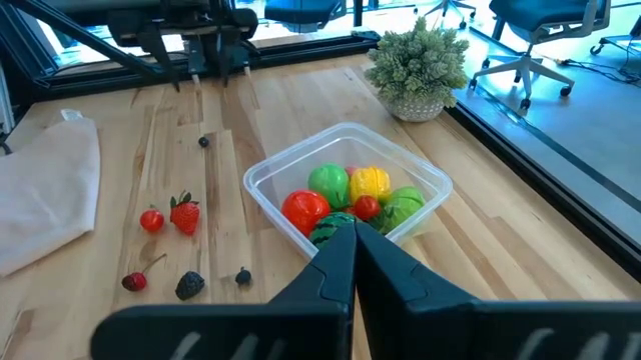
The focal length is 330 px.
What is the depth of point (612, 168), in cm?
186.7
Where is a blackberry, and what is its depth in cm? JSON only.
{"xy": [189, 286], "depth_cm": 31.8}
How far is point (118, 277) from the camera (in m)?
0.339
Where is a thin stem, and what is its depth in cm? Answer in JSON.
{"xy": [153, 262], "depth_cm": 35.2}
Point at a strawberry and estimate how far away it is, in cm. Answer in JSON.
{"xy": [184, 213], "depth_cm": 37.2}
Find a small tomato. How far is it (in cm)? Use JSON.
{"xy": [151, 220], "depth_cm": 37.2}
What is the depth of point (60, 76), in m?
0.674
